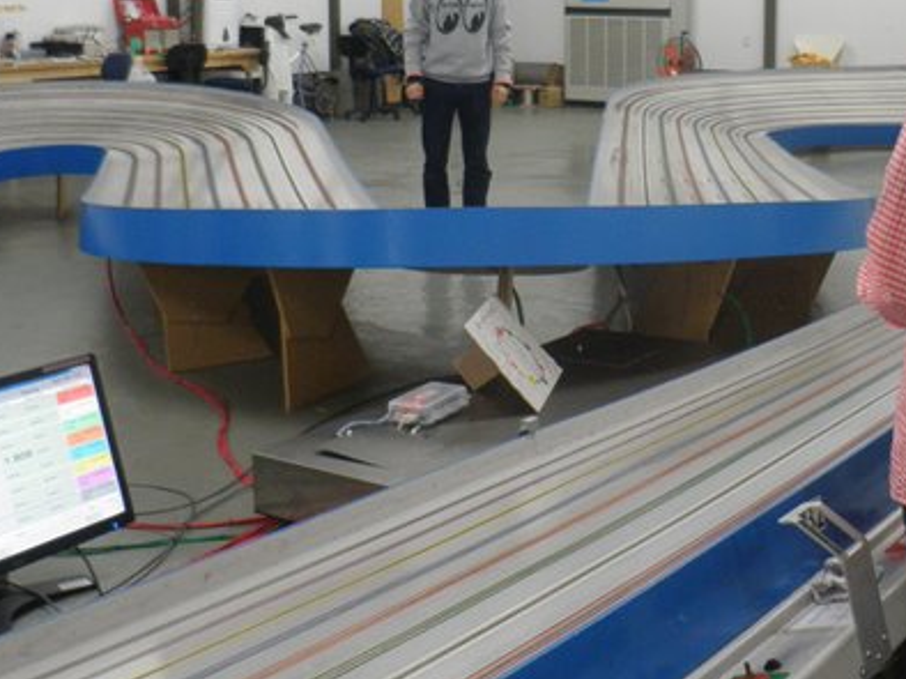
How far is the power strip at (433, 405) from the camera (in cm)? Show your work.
Edge pixels: (389, 421), (467, 387)
Physical size ≈ 24.4 cm
Size in pixels = √((467 - 389)² + (421 - 387)²) = 85 px
Focal length ≈ 1490 px
Depth = focal length · physical size / size in pixels = 1490 · 24.4 / 85 = 427.7 cm
